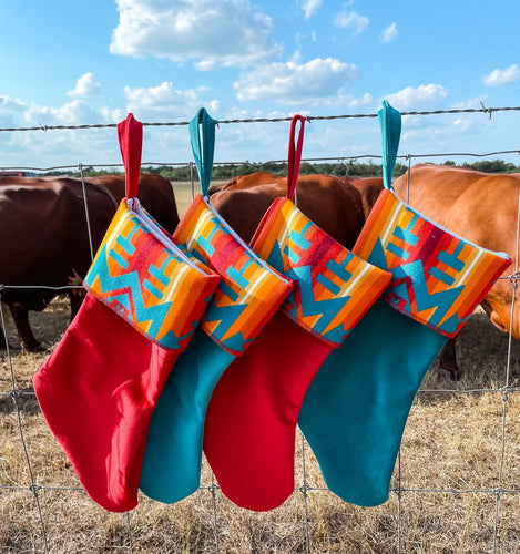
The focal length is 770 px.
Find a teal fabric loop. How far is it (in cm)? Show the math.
Pixel: (389, 140)
Edges: (388, 102), (388, 187)
Span in pixels = 187 - 102 = 85 px
True span ~ 10.8 cm
Depth = focal length * true span / span in pixels = 770 * 10.8 / 85 = 97.8 cm
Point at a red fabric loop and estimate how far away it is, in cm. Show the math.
Pixel: (131, 152)
Edges: (130, 113), (132, 197)
Span in pixels = sqrt((132 - 130)**2 + (197 - 113)**2) = 84 px
True span ~ 10.9 cm
Depth = focal length * true span / span in pixels = 770 * 10.9 / 84 = 99.9 cm
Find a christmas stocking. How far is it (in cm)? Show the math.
Pixel: (391, 338)
Edges: (342, 498), (398, 112)
Span in pixels = sqrt((398 - 342)**2 + (498 - 112)**2) = 390 px
True span ~ 50.7 cm
Depth = focal length * true span / span in pixels = 770 * 50.7 / 390 = 100.1 cm
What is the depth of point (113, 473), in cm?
102.4
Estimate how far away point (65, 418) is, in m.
1.04
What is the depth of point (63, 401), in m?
1.03
